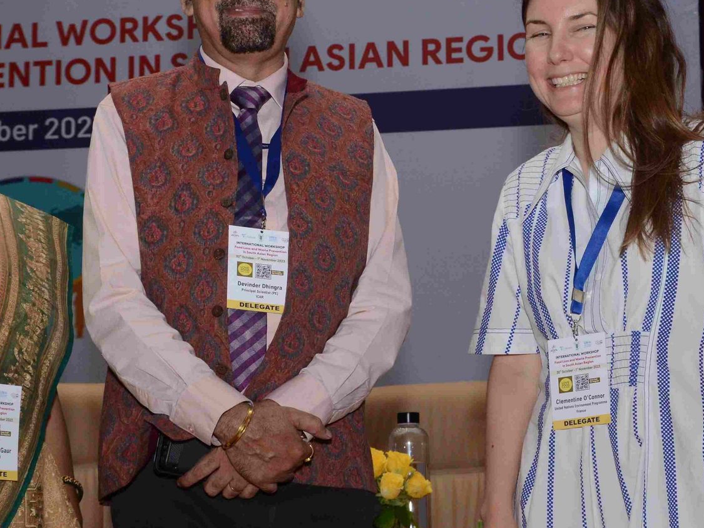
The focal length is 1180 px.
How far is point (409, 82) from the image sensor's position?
18.3ft

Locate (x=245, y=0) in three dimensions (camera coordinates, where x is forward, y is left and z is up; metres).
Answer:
(2.20, 0.20, 0.49)

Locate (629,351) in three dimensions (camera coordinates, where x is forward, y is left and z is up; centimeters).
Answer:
(187, -44, -14)

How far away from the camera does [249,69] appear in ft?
7.34

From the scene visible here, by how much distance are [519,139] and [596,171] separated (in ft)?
11.7

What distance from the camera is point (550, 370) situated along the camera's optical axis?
189 centimetres

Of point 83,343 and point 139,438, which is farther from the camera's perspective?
point 83,343

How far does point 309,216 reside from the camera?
2135 millimetres

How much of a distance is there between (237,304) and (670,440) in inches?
29.6

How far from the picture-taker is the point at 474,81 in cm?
555

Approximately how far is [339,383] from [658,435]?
0.53 m

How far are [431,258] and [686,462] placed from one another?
12.1 ft

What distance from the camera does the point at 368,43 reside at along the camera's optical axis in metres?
5.61

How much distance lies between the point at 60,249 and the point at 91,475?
10.5 feet

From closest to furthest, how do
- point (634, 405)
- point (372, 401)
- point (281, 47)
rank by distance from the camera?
1. point (634, 405)
2. point (281, 47)
3. point (372, 401)

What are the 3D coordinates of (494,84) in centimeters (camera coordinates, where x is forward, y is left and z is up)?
(554, -67, 84)

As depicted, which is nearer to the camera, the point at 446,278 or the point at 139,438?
the point at 139,438

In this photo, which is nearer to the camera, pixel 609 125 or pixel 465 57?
pixel 609 125

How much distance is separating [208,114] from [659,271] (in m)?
0.86

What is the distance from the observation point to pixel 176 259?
2.08 meters

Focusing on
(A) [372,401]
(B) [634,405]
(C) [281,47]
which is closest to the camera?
(B) [634,405]

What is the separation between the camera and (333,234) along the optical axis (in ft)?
7.05

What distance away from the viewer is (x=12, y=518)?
2.10 metres
